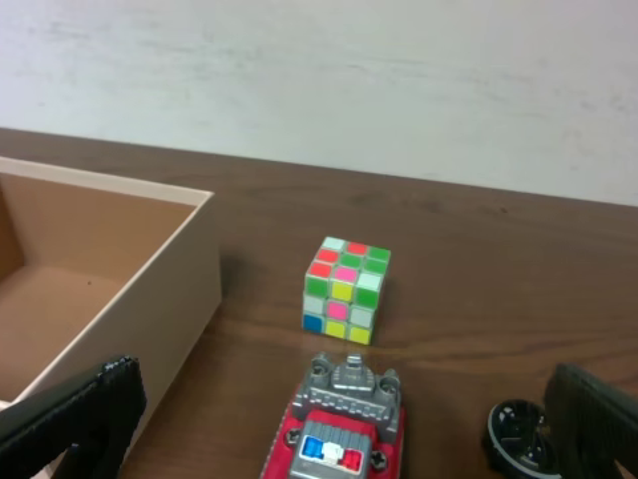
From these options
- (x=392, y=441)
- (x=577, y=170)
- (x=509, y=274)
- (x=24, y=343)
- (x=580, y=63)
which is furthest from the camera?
(x=577, y=170)

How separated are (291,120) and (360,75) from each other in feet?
0.364

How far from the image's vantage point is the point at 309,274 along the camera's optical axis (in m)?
0.316

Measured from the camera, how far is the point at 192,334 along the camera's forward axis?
1.030ft

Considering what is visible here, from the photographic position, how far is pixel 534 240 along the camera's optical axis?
19.27 inches

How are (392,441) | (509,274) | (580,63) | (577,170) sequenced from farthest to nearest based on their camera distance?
1. (577,170)
2. (580,63)
3. (509,274)
4. (392,441)

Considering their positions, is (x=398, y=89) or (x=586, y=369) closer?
(x=586, y=369)

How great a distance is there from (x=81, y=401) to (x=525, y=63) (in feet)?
1.892

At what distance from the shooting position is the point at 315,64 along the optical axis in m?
0.546

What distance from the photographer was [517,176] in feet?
1.928

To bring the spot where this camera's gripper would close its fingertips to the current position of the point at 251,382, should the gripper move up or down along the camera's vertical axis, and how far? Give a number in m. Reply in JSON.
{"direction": "down", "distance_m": 0.064}

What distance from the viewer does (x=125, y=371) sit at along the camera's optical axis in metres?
0.097

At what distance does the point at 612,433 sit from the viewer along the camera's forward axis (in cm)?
7.0

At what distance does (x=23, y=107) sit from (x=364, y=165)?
49.7 cm

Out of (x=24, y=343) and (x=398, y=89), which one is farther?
(x=398, y=89)

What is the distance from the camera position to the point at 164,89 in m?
0.589

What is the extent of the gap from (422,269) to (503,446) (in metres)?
0.202

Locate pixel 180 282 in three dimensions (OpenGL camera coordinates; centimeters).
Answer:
(-8.8, -2.7, -27.9)

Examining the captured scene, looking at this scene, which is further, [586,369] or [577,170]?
[577,170]

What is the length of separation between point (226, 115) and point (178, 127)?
2.94 inches

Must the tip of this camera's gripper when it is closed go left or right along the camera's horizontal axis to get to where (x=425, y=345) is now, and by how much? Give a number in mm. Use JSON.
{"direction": "right", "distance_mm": 81}

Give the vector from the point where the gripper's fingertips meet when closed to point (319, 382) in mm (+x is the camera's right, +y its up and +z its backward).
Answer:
(-4, -41, -132)

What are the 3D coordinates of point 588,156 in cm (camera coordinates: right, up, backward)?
(36.3, 11.2, -56.0)

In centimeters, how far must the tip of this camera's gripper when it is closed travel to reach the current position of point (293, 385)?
21.7

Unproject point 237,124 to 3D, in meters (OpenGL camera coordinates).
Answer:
(-0.112, 0.159, -0.601)

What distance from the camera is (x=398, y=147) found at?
589 mm

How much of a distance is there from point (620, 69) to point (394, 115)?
0.276 meters
